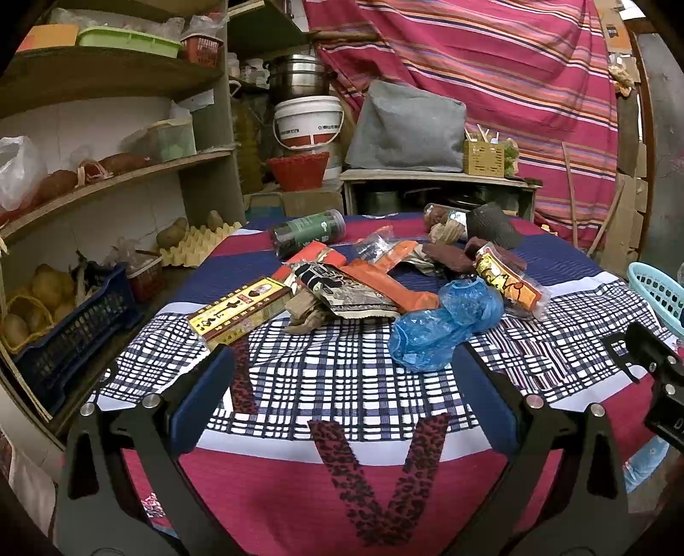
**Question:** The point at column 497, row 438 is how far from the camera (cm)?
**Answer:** Looks like 6.2 centimeters.

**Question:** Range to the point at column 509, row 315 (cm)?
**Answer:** It's roughly 24.6 centimeters from the lens.

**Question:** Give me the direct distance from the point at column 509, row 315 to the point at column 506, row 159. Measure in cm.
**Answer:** Approximately 97.6 centimeters.

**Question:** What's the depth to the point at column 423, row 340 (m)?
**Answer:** I'd estimate 0.203 meters.

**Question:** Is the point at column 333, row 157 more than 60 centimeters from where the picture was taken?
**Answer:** Yes.

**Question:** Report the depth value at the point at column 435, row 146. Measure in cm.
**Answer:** The camera is 84.7 centimeters from the point at column 435, row 146.

